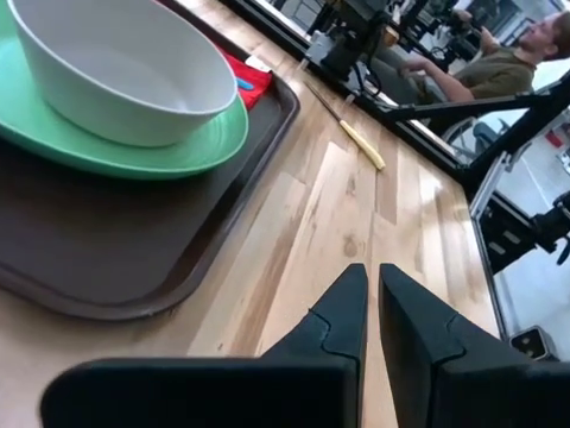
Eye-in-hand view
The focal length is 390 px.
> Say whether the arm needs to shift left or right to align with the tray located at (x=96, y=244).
left
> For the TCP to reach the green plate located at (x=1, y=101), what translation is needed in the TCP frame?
10.1 inches to the left, then 1.6 inches up, then 7.4 inches forward
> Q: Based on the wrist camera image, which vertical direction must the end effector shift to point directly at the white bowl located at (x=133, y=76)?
up
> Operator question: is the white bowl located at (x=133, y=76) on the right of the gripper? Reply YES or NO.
NO
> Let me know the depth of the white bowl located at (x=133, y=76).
around 14.7 inches
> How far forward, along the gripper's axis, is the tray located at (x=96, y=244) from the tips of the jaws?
around 5.6 inches
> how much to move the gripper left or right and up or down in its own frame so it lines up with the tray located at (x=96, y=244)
7.0 inches to the left, then 2.0 inches down
